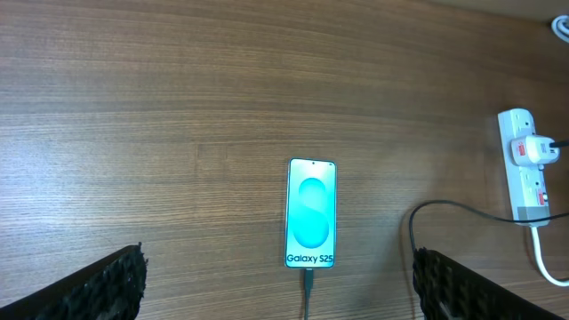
If the arm slides the phone to the left in the image, does that move it toward or away from the socket?

away from

If this image were rotated 180 degrees, on which side of the phone would the socket be, right or left?

left

